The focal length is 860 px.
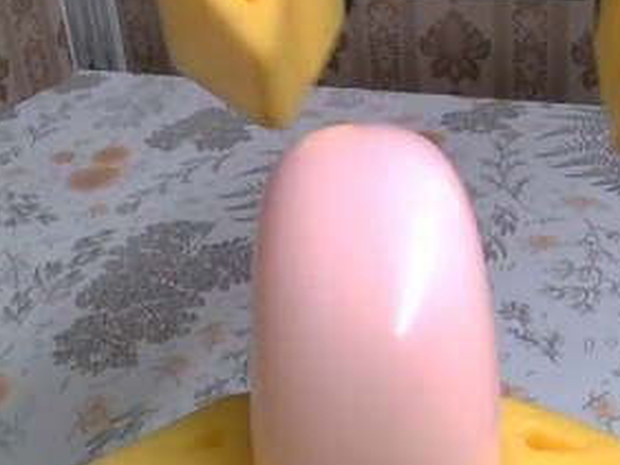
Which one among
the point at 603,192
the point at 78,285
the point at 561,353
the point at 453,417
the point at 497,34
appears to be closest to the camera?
the point at 453,417

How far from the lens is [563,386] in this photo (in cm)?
40.9

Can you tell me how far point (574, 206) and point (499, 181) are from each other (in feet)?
0.197

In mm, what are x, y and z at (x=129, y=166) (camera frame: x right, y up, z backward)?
(-139, 52, -672)

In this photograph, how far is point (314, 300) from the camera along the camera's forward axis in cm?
6.6

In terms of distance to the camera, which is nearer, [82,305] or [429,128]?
[82,305]

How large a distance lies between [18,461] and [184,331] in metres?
0.108

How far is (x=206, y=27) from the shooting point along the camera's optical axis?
4.63 inches

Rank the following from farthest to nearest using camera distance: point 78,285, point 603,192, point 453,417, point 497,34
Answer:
1. point 497,34
2. point 603,192
3. point 78,285
4. point 453,417

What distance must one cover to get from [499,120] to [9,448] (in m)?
0.439

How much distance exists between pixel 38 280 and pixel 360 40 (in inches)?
16.15

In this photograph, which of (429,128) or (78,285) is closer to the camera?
(78,285)

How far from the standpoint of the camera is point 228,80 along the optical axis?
12.1cm

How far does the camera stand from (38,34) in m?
0.878

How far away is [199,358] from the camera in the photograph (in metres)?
0.457

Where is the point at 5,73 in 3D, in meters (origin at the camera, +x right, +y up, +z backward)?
(-0.298, 0.156, -0.846)

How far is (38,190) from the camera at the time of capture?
648 millimetres

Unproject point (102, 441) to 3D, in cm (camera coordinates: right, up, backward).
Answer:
(-9.4, -9.4, -41.2)

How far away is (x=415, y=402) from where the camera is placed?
0.207 ft

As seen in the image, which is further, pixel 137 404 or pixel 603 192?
pixel 603 192

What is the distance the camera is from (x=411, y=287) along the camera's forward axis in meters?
0.066

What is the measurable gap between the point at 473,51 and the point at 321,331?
0.746 m

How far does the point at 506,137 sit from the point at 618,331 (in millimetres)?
247
